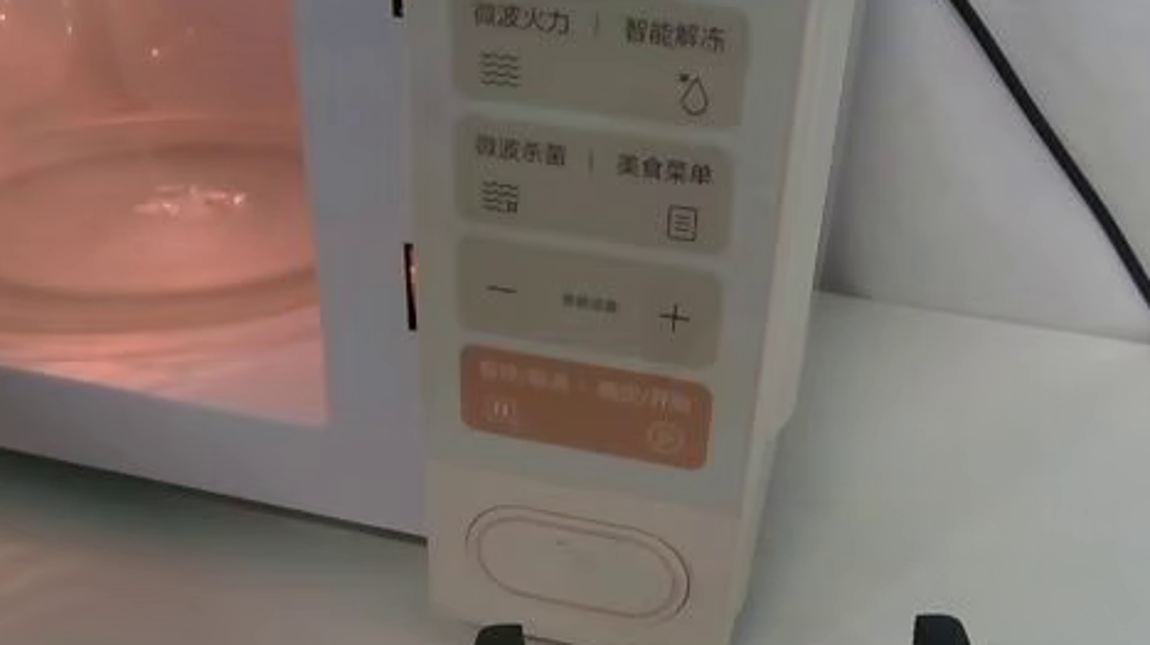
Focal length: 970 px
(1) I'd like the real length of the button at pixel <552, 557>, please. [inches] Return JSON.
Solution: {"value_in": 2.2}
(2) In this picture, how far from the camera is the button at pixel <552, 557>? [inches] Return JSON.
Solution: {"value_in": 9.3}
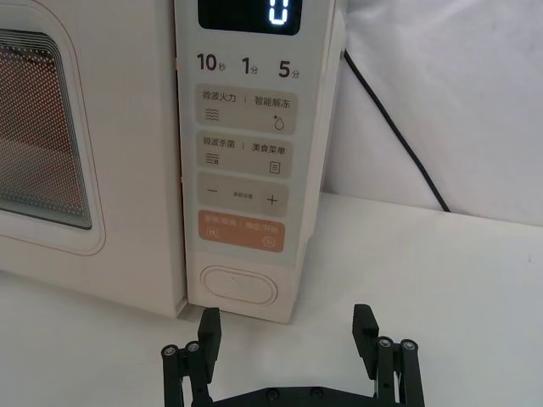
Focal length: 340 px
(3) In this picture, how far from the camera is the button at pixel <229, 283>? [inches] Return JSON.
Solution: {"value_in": 9.3}
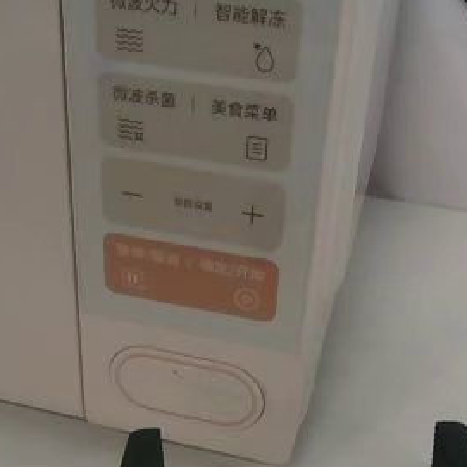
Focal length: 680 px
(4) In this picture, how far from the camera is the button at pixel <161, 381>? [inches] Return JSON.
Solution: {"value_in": 9.3}
